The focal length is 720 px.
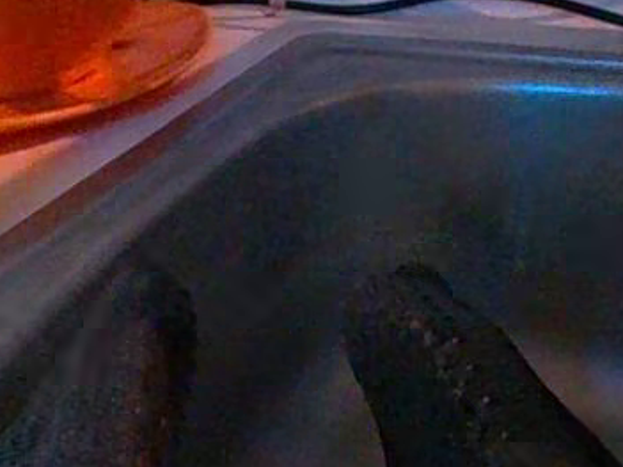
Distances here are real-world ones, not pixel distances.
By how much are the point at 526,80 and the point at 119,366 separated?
12.21 inches

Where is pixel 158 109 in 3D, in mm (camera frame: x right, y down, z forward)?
(-70, -57, 320)

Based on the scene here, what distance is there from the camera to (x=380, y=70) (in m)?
0.360

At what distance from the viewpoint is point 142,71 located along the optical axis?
334 mm

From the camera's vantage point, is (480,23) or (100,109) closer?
(100,109)

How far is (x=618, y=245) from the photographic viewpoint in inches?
14.09

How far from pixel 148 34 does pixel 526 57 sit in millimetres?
186

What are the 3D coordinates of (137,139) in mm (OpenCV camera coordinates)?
(-74, -40, 294)

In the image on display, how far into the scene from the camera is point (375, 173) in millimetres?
344

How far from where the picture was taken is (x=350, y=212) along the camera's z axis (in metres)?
0.340

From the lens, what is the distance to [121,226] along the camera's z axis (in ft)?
0.773

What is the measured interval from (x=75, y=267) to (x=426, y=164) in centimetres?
19.4

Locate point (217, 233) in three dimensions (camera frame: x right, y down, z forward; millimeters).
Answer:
(-37, 0, 273)

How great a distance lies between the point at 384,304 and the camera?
0.093m

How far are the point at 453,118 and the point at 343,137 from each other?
56 mm

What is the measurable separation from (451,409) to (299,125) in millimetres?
258

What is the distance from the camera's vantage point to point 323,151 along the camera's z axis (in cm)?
32.8

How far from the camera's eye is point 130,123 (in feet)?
1.004

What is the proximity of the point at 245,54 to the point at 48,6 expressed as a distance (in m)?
0.133

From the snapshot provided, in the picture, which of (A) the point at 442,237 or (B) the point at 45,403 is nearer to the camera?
(B) the point at 45,403

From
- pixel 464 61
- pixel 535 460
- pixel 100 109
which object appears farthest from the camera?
pixel 464 61

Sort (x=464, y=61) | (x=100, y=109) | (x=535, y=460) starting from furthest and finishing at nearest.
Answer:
1. (x=464, y=61)
2. (x=100, y=109)
3. (x=535, y=460)
